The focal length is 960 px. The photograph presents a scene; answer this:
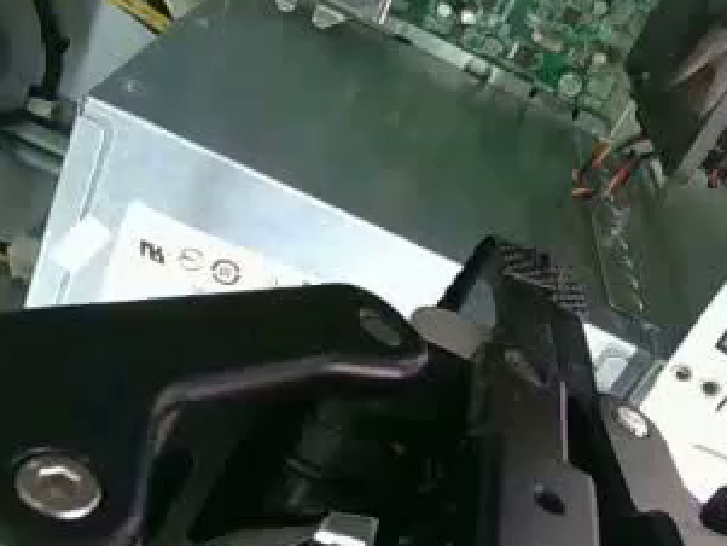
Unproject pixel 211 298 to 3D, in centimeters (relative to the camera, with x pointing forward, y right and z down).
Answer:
(10.5, -1.6, 0.3)

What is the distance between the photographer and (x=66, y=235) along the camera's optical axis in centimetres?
22.7

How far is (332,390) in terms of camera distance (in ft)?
0.339

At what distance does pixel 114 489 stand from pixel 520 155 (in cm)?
24.0

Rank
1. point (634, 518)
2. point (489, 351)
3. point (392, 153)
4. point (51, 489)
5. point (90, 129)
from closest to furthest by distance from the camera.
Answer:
point (51, 489) < point (634, 518) < point (489, 351) < point (90, 129) < point (392, 153)

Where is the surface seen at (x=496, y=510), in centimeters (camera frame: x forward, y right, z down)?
(8.6, 1.2, 2.2)

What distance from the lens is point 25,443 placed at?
7.5 centimetres

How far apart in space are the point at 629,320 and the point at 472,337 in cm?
10.9

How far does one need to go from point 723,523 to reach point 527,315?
4.3cm

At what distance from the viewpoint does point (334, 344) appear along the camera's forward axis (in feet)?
0.347

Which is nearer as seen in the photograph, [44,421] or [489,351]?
[44,421]

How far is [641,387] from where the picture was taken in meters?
0.217

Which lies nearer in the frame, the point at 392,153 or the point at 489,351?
the point at 489,351

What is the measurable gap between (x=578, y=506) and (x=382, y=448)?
0.084ft

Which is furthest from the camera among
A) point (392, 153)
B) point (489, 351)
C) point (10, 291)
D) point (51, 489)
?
point (10, 291)

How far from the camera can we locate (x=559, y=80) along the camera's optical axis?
337mm

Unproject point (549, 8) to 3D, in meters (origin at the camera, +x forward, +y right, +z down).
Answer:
(0.326, 0.063, -0.088)

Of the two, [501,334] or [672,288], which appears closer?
[501,334]

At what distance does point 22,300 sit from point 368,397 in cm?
20.4

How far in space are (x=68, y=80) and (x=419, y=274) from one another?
206 millimetres

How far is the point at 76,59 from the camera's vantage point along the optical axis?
367 mm

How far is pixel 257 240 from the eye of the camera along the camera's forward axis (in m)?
0.221

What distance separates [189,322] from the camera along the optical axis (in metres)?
0.099
